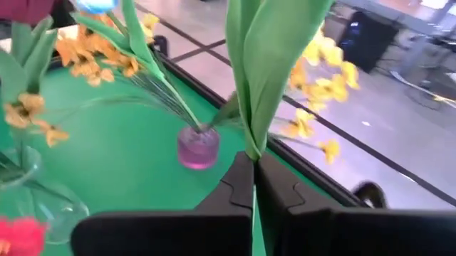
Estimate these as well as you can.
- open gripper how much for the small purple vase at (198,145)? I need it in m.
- Maybe 0.070 m.
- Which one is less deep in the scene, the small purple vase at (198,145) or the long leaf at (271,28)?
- The long leaf is the nearer one.
